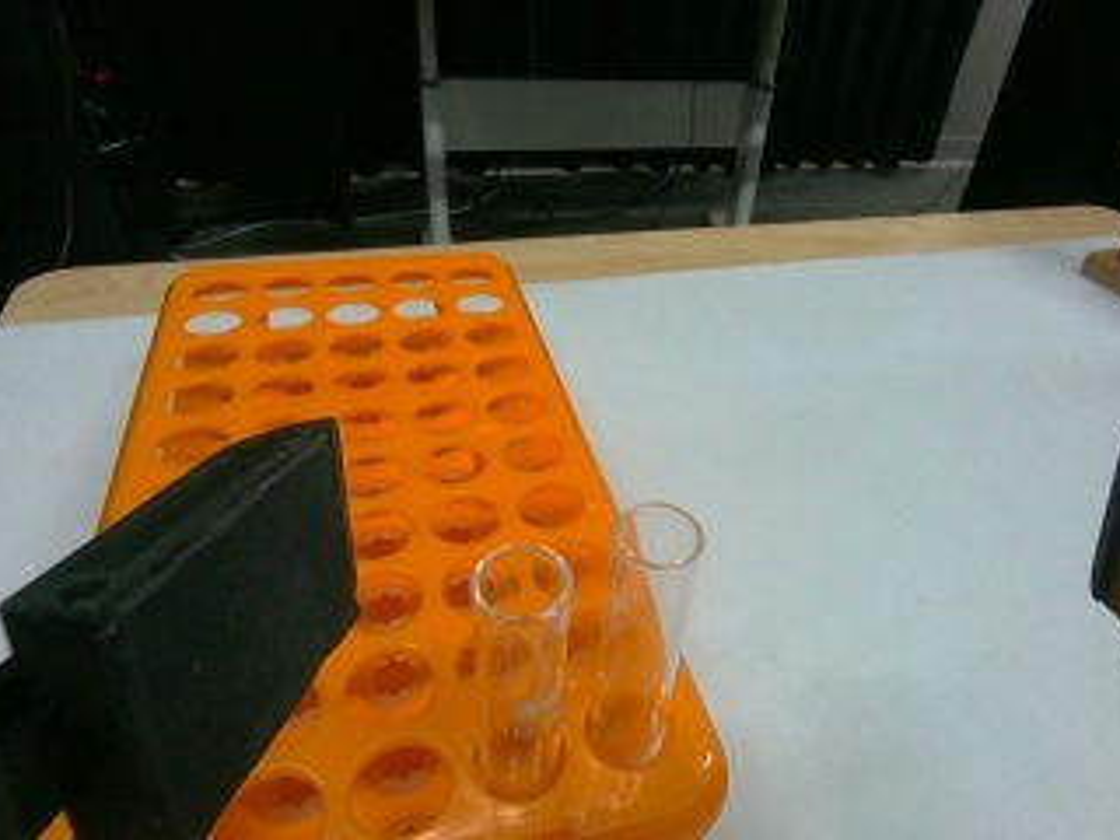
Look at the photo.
Am I right that the test tube located at (659, 533) is wider than 0.98 inches? (yes/no)
No.
